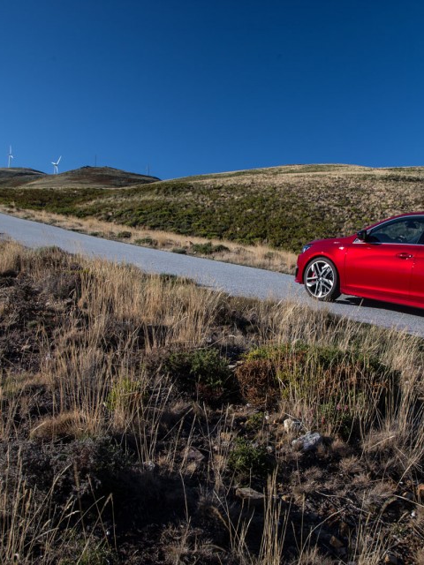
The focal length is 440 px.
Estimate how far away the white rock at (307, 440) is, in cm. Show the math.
Edge pixels: (293, 447), (321, 435)
Physical size: about 22.3 cm
Size in pixels = sqrt((321 - 293)^2 + (447 - 435)^2) = 30 px
Depth = focal length * physical size / size in pixels = 440 * 22.3 / 30 = 327.1 cm
